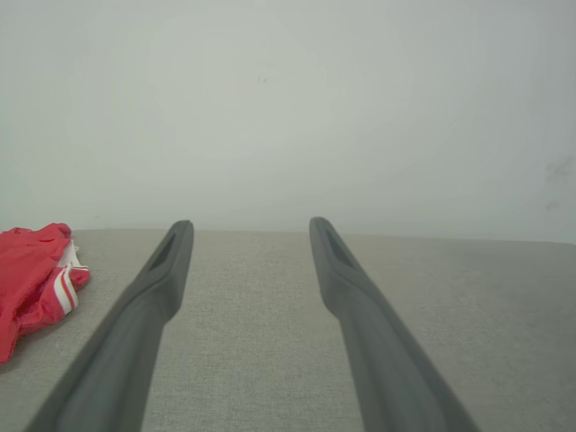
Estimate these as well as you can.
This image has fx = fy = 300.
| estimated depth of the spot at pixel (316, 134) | 63.4 centimeters. |
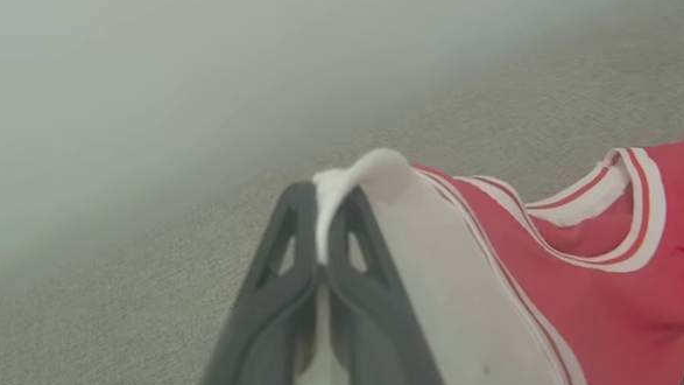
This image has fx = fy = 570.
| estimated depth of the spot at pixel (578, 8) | 68.0 centimeters. |
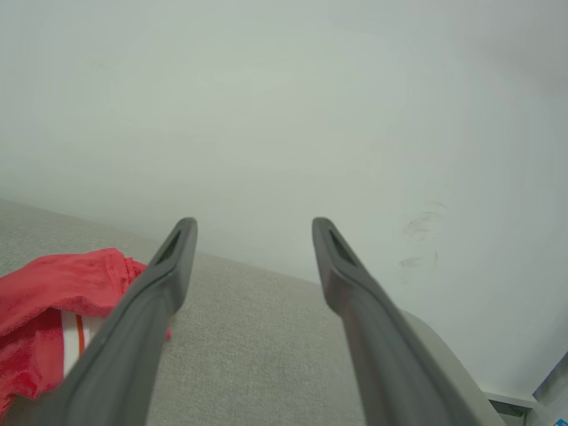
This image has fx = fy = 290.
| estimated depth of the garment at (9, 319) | 16.6 centimeters. |
